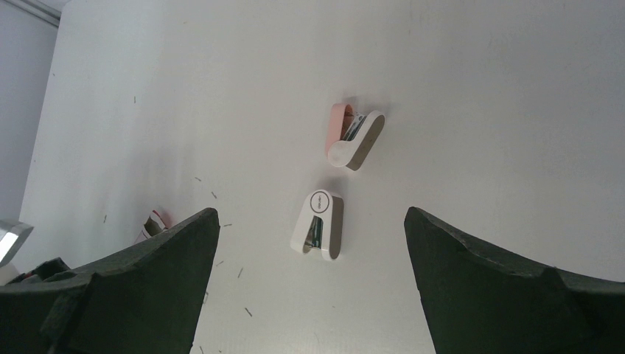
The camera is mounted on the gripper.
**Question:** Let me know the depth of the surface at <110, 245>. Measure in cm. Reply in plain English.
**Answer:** Roughly 48.4 centimetres.

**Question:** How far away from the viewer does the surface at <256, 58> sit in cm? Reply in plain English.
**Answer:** That's 40.6 centimetres.

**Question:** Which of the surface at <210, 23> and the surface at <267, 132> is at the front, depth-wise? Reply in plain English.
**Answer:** The surface at <267, 132>.

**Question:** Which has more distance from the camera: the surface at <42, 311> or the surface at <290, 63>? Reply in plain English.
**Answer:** The surface at <290, 63> is further away.

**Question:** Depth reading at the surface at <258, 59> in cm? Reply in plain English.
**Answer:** 40.4 centimetres from the camera.

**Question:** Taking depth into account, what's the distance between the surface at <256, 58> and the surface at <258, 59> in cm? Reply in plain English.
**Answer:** Around 0.4 centimetres, point to point.

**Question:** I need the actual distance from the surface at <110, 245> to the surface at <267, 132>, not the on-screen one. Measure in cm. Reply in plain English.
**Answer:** Approximately 32.4 centimetres.

